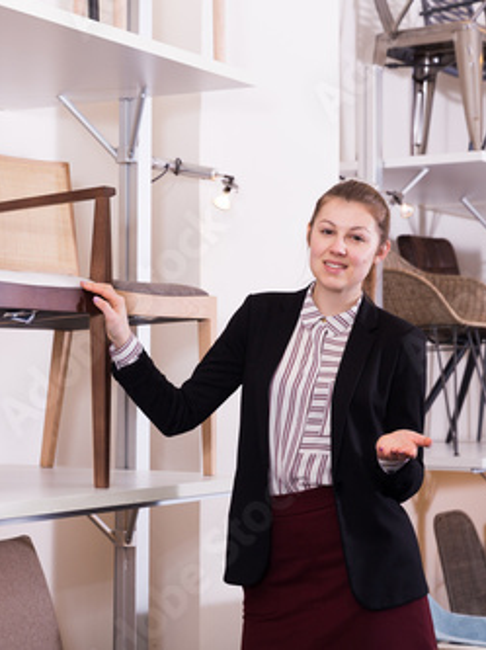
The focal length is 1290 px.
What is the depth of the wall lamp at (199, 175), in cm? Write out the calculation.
Edge pixels: (151, 163), (232, 194)
True size ≈ 25.0 cm
Apparent size = √((232 − 151)² + (194 − 163)²) = 87 px
Depth = focal length × true size / apparent size = 1290 × 25.0 / 87 = 370.7 cm
